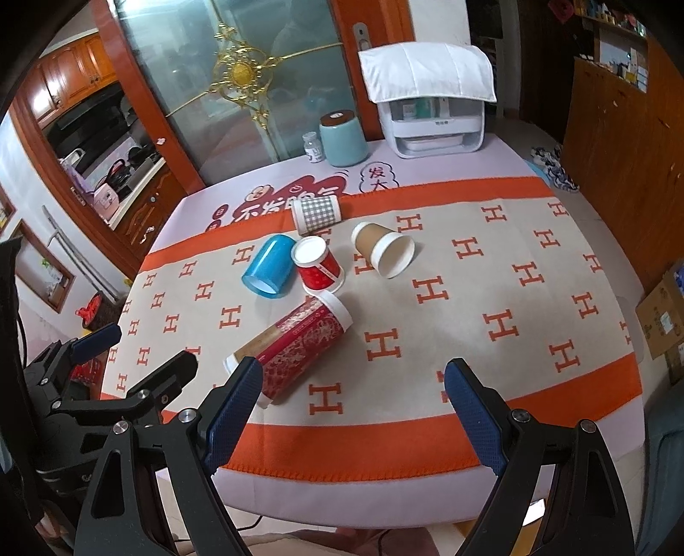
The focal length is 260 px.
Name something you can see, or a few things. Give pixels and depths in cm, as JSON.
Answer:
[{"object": "small red cup", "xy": [319, 267], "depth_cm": 38.8}, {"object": "blue cup", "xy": [269, 267], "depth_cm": 42.1}, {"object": "grey checked cup", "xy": [317, 214], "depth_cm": 48.1}, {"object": "tall red patterned cup", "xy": [295, 344], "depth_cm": 31.9}, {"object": "brown paper cup", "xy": [383, 248], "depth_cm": 37.3}]

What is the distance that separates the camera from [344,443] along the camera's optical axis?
0.987 ft

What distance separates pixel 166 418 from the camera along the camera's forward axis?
360 millimetres

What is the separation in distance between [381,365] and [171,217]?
2.982 feet

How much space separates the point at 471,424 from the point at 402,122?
628mm

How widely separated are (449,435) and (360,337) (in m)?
0.19

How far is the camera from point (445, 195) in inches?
20.06

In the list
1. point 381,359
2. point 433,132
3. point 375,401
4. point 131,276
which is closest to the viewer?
point 375,401

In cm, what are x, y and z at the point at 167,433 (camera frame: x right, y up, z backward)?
(-6.3, -4.7, -6.3)

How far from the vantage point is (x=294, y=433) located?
12.58 inches

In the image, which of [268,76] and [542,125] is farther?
[542,125]

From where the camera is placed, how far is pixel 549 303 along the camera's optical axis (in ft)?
1.10

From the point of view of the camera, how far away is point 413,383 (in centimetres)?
32.7

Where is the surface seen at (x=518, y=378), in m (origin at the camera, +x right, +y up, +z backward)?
(0.225, -0.115, -0.293)

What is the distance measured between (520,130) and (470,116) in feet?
8.09

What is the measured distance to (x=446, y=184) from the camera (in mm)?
529

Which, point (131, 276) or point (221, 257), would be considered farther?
point (131, 276)

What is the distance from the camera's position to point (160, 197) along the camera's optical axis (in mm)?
1452
